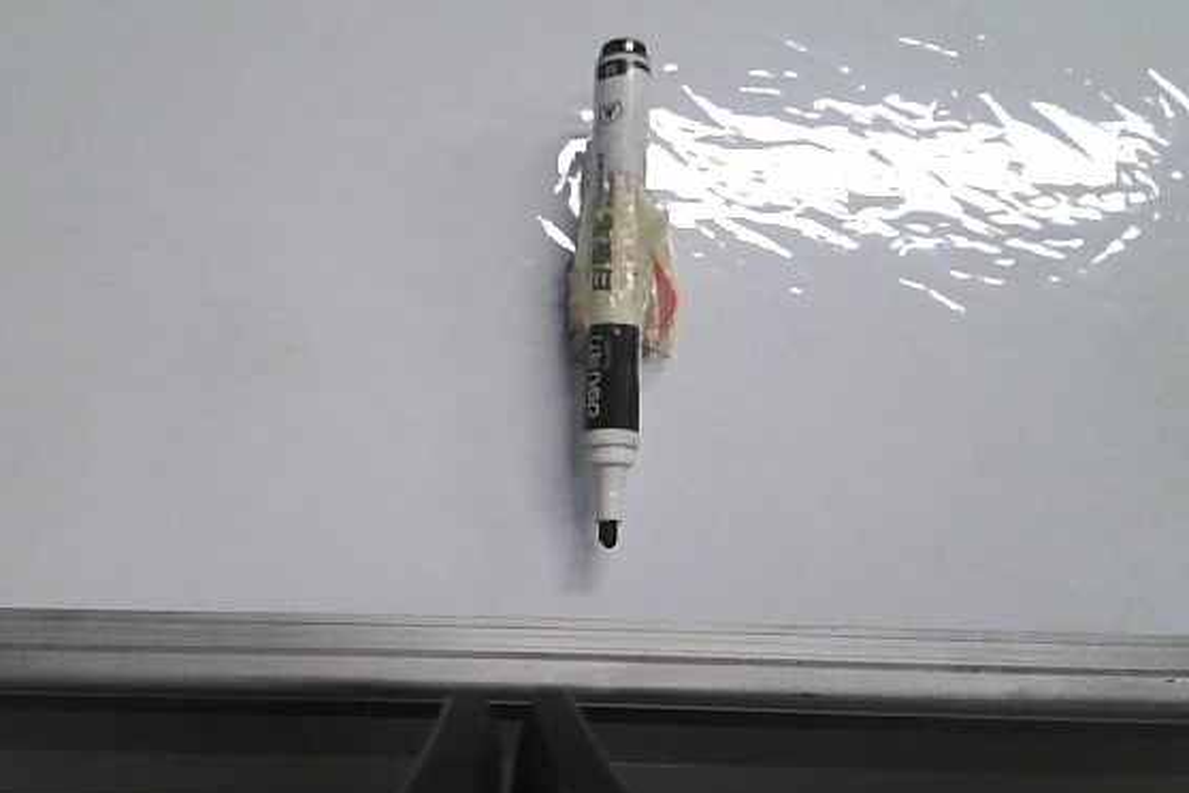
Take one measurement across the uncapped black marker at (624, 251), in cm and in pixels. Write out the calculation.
Physical size ≈ 13.8 cm
Edges: (612, 549), (633, 40)
Apparent size = √((633 − 612)² + (549 − 40)²) = 509 px
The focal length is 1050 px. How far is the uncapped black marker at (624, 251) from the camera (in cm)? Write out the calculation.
Depth = focal length × physical size / apparent size = 1050 × 13.8 / 509 = 28.5 cm
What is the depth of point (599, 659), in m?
0.283
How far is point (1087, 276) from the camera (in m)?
0.314
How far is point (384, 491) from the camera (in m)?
0.291
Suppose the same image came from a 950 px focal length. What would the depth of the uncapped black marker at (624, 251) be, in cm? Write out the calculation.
Depth = focal length × physical size / apparent size = 950 × 13.8 / 509 = 25.8 cm
